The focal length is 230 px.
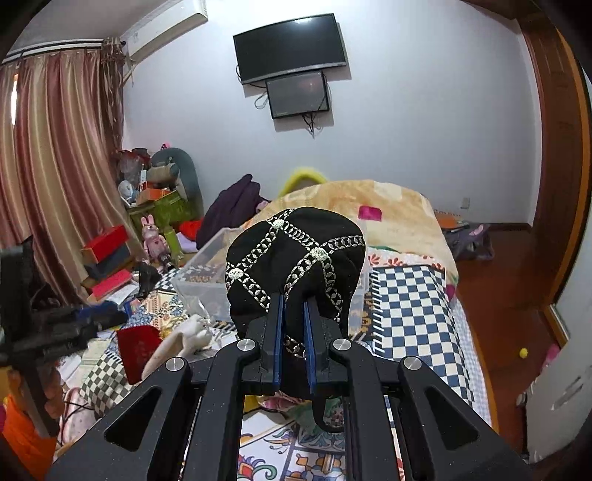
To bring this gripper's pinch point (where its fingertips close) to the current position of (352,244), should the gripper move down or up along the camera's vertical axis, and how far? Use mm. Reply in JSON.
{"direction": "up", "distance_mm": 37}

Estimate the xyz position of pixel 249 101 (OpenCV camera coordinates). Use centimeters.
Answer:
(-28.7, -105.2, 141.9)

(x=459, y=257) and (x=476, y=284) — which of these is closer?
(x=476, y=284)

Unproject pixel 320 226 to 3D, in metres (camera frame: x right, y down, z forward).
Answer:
(0.020, -0.012, 0.142)

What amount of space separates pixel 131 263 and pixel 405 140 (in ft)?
6.298

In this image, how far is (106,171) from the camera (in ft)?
4.579

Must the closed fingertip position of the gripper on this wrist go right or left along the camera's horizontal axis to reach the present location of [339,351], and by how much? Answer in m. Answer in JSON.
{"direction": "right", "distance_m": 0.017}

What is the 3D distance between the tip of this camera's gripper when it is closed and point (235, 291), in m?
0.035

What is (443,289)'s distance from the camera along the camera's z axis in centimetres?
29.7

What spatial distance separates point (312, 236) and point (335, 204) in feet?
2.402

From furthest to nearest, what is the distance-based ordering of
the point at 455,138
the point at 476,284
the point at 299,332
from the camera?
the point at 455,138 → the point at 476,284 → the point at 299,332

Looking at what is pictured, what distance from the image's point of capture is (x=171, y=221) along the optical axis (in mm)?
1596

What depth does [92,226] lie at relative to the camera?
1.341 m

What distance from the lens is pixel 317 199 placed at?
874mm

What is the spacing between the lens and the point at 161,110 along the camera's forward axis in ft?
5.051

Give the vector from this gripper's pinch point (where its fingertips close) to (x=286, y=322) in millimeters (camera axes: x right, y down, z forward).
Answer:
(-3, 2, -19)

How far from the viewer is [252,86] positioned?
1.357 meters

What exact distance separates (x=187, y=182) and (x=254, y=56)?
111.7cm

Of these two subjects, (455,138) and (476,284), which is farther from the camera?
(455,138)

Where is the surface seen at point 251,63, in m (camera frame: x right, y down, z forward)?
(-0.265, -1.263, 1.201)

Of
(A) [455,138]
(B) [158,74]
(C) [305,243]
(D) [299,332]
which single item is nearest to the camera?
(D) [299,332]

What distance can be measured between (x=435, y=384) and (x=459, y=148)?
1.846 meters

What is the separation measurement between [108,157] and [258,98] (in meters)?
1.462

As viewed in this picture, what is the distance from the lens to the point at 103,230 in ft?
4.659

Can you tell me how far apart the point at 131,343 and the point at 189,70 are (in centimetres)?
201.2

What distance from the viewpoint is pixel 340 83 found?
1230 millimetres
